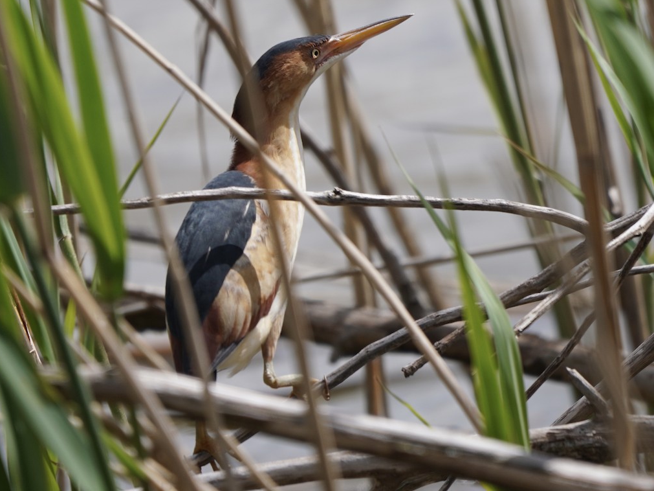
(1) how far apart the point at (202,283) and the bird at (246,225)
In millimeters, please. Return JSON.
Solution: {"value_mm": 53}
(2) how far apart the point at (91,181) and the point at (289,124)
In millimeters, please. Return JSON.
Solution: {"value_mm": 380}
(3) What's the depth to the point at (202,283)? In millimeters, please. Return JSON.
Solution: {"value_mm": 692}
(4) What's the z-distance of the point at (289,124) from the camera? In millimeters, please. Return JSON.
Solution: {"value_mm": 833}
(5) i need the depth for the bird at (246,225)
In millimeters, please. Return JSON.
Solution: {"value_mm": 730}
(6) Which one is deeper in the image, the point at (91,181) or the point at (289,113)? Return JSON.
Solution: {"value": "point at (289,113)"}
